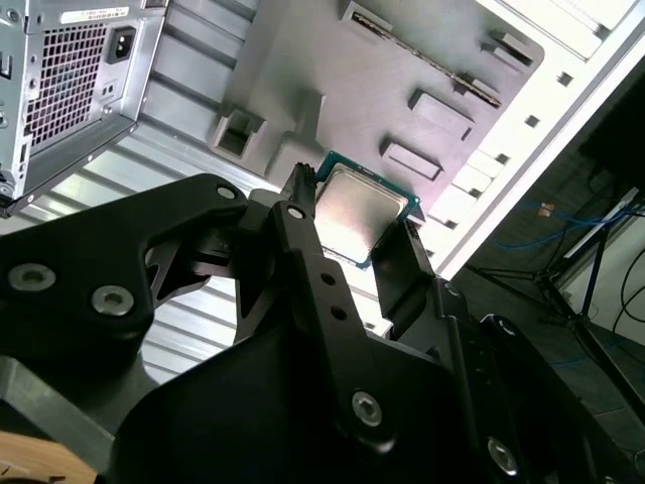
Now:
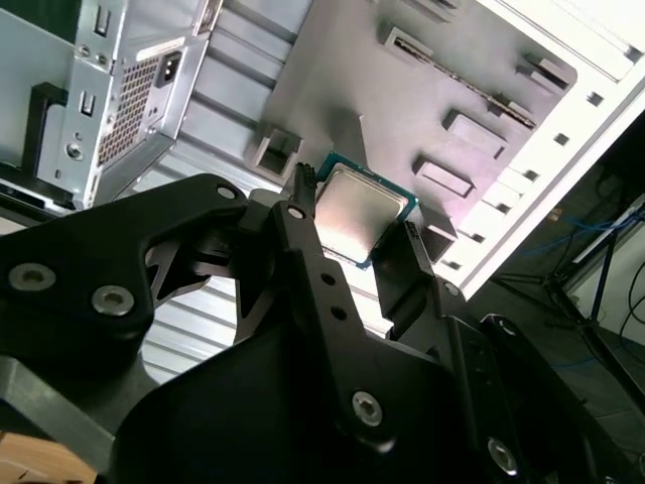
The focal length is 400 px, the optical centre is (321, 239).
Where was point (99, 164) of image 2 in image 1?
[26, 133]
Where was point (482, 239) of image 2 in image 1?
[454, 225]
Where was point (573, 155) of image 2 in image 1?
[544, 138]
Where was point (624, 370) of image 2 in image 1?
[614, 365]
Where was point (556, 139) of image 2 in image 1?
[527, 121]
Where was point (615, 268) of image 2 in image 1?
[606, 264]
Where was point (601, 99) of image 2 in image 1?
[570, 79]
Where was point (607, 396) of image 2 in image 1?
[601, 394]
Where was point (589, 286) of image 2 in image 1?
[580, 282]
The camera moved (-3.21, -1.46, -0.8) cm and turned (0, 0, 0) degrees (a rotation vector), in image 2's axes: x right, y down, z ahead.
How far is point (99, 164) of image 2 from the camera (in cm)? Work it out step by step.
Same point in image 1: (26, 133)
Lens distortion: small
Without the rotation = (26, 133) rotated by (0, 0, 0) degrees = (26, 133)
Disparity in x = 26 − 99 = -73 px
Pixels from centre = 26 − 321 = -295 px
Depth = (focal length × move right − pixels from centre × move ahead) ÷ disparity = (400 × (-3.21) − (-295) × (-0.8)) ÷ (-73) = (-1284 − 236) ÷ (-73) = -1520 ÷ (-73) = 20.8 cm
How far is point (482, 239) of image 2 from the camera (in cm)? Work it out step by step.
Same point in image 1: (454, 225)
Lens distortion: small
Without the rotation = (454, 225) rotated by (0, 0, 0) degrees = (454, 225)
Disparity in x = 454 − 482 = -28 px
Pixels from centre = 454 − 321 = 133 px
Depth = (focal length × move right − pixels from centre × move ahead) ÷ disparity = (400 × (-3.21) − 133 × (-0.8)) ÷ (-28) = (-1284 − (-106.4)) ÷ (-28) = -1177.6 ÷ (-28) = 42.1 cm
